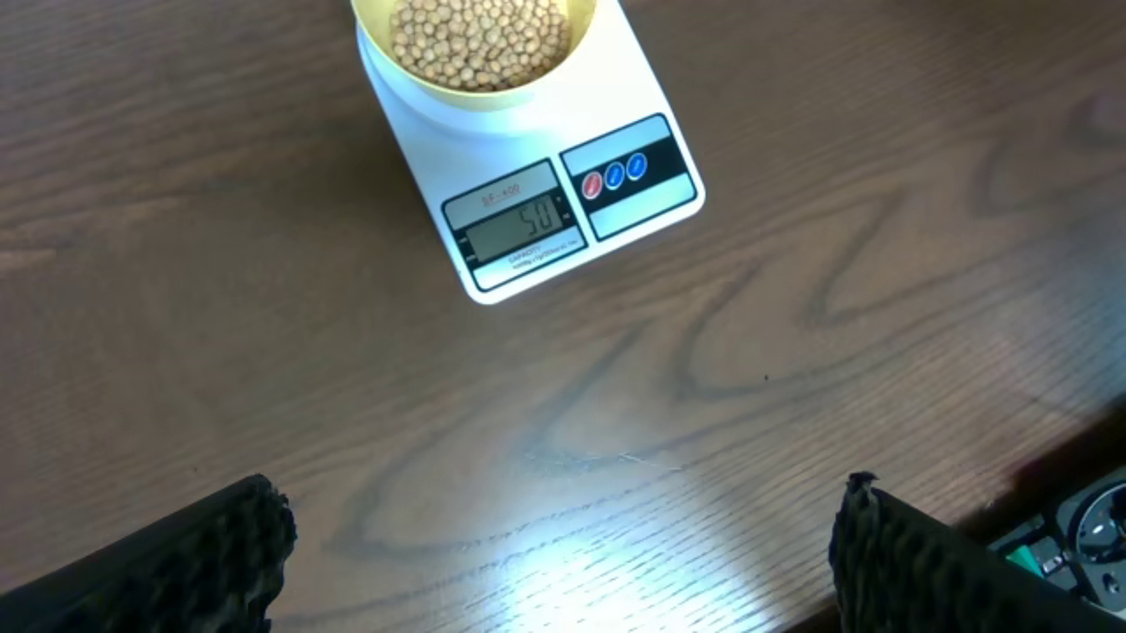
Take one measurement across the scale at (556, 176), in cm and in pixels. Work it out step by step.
Physical size ≈ 15.0 cm
Opposite edges: (413, 173), (649, 67)
Size in pixels = √((649 − 413)² + (173 − 67)²) = 259 px
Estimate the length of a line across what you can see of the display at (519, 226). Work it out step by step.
Physical size ≈ 5.2 cm
Opposite edges: (471, 247), (557, 210)
Size in pixels = √((557 − 471)² + (247 − 210)²) = 94 px
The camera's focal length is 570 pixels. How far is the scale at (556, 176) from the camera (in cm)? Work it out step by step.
Depth = focal length × physical size / size in pixels = 570 × 15.0 / 259 = 33.0 cm
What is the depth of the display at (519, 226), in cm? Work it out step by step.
Depth = focal length × physical size / size in pixels = 570 × 5.2 / 94 = 31.5 cm
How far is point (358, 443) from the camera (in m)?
0.32
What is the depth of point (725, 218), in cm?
35.4
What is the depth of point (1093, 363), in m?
0.37
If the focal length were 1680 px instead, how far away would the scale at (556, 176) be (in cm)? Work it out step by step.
Depth = focal length × physical size / size in pixels = 1680 × 15.0 / 259 = 97.3 cm
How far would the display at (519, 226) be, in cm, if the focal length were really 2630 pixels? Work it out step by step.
Depth = focal length × physical size / size in pixels = 2630 × 5.2 / 94 = 145.5 cm
